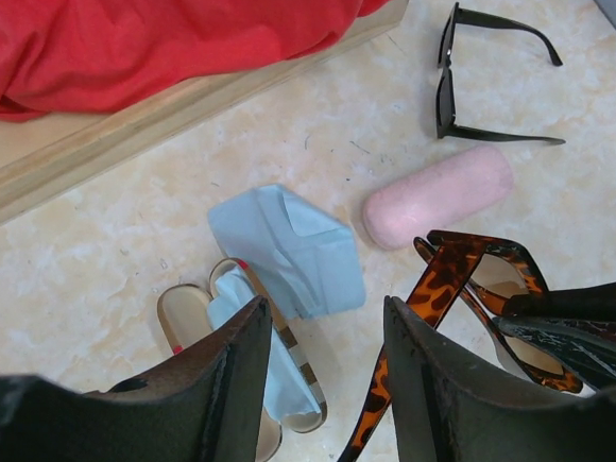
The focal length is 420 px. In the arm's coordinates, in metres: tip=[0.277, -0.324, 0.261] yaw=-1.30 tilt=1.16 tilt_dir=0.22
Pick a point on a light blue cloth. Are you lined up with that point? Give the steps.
Light blue cloth: pixel (302, 253)
Spot straight below the gripper: (304, 349)
Offset right in the picture: about -0.003 m
Offset up in the picture: about 0.090 m
Picture right, in the arm's axes = (cos(yaw), sin(yaw)) = (cos(-1.30), sin(-1.30)) = (0.267, -0.964)
Picture up, in the arm's axes = (-sin(yaw), cos(yaw)) = (0.964, 0.267)
Move = offset right * picture right + offset up * picture up = -0.003 * (0.267, -0.964) + 0.090 * (0.964, 0.267) = (0.086, 0.027) m
Goal = tip + move = (0.277, -0.324) + (0.086, 0.027) = (0.363, -0.297) m
Distance to move = sqrt(0.086^2 + 0.027^2) = 0.090 m
Lined up (within 0.02 m)? 0.090 >= 0.02, so no
